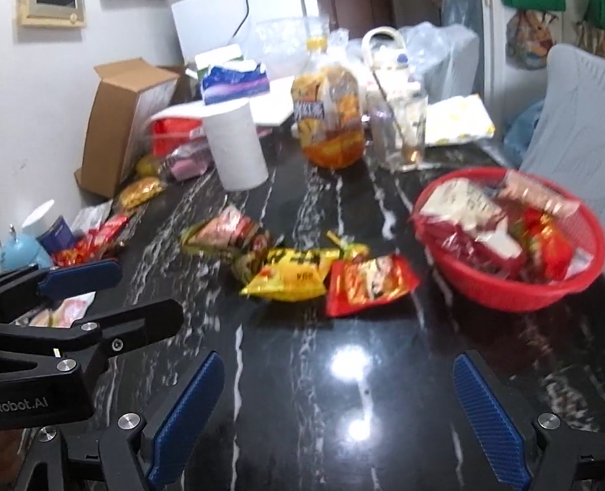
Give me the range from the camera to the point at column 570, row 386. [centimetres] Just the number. 15.9
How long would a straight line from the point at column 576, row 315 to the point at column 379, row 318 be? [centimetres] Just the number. 17.9
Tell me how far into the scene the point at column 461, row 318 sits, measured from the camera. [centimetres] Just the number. 23.4
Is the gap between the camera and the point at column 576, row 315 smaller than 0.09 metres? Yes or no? No
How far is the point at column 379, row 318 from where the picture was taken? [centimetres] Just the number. 25.5
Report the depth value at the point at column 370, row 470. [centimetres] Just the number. 16.2
